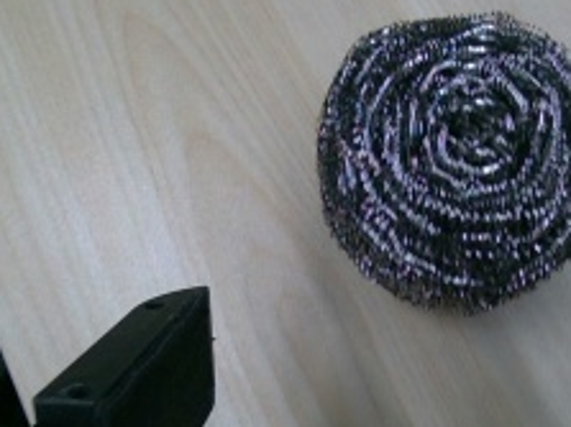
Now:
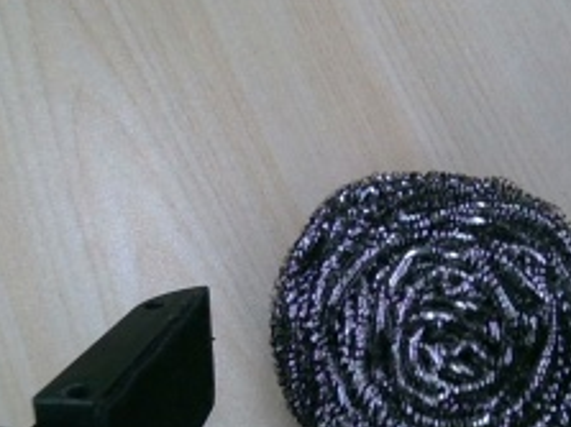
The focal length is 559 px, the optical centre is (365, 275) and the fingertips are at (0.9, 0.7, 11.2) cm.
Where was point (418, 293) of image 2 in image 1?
[443, 97]
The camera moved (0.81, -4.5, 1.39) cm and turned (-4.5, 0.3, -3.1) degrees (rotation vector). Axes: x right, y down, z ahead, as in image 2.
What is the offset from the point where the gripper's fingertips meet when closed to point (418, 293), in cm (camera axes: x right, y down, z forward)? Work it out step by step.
Match in image 1: (443, 97)
Lens distortion: small
With the camera's turn undone = (443, 97) rotated by (4.5, -0.3, 3.1) degrees = (453, 52)
Disparity in y = 52 - 293 = -241 px
Pixels from centre = 52 - 275 = -223 px
Depth = (focal length · move down - pixels from centre · move ahead) / disparity = (559 · (-4.5) - (-223) · 1.39) / (-241) = (-2515.5 - (-309.97)) / (-241) = -2205.53 / (-241) = 9.2 cm
Right of the camera = (x - centre x) · depth / focal length = (418 - 365) · 9.2 / 559 = 0.9 cm
Down from the camera = (y - centre y) · depth / focal length = (293 - 275) · 9.2 / 559 = 0.3 cm
Offset = (right, down, depth) - fingertips = (0.9, 0.3, 9.2) - (0.9, 0.7, 11.2) = (0.0, -0.4, -2.0) cm
Between the fingers? yes
